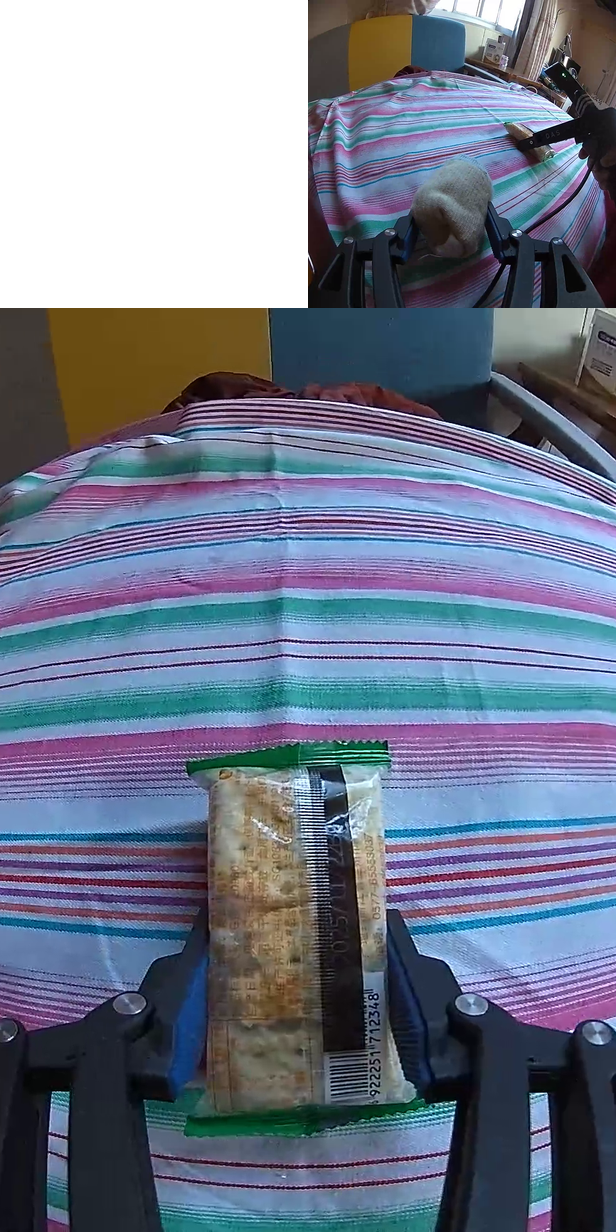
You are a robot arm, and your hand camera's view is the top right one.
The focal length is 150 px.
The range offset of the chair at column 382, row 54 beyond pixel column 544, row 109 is 10 centimetres.
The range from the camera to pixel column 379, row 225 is 10 centimetres.
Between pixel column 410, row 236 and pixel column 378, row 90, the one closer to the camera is pixel column 410, row 236.
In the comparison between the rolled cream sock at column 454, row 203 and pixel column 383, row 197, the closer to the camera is the rolled cream sock at column 454, row 203.
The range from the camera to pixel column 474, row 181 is 10 centimetres.
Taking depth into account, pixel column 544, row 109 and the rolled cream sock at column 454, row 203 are 57 centimetres apart.
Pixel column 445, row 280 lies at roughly 8 centimetres from the camera.
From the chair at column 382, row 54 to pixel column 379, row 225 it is 89 centimetres.
